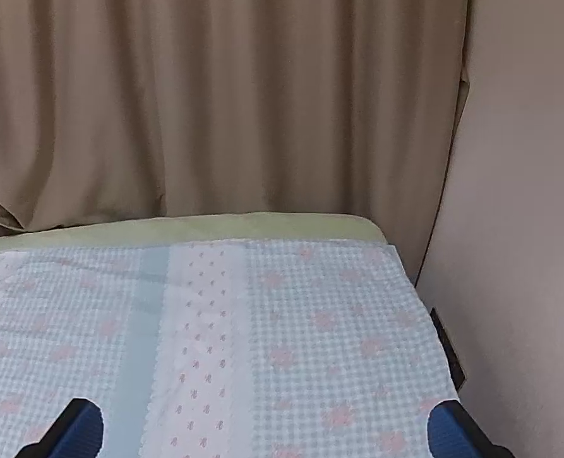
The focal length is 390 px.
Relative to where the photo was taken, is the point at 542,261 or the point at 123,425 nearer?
the point at 123,425

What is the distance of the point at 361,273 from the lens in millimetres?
830

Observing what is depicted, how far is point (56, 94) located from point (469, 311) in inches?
46.16

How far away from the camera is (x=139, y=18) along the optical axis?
30.84 inches

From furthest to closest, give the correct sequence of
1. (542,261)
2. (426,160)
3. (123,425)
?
(426,160)
(542,261)
(123,425)

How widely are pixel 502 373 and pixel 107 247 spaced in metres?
0.978

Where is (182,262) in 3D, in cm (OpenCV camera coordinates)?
(-22.2, 7.2, 84.5)

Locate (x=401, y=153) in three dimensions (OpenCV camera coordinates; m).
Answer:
(0.329, -0.217, 1.026)

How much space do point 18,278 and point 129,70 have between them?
58.1cm

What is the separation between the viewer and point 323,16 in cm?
85.0

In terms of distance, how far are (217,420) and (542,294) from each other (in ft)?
2.102

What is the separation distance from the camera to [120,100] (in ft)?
2.809

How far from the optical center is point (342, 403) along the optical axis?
57.0cm

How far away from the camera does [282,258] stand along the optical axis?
0.868m

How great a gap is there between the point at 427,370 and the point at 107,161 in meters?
0.885

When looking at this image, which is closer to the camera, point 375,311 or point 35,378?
point 35,378

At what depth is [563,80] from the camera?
546mm

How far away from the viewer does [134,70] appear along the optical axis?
85.2 centimetres

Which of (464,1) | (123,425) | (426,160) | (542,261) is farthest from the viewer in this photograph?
(426,160)

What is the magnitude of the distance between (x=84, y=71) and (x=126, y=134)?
0.666 feet

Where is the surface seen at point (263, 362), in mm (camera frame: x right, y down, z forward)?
(-32, 229, 638)

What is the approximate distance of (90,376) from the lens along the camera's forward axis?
0.590 meters

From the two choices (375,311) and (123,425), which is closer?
(123,425)
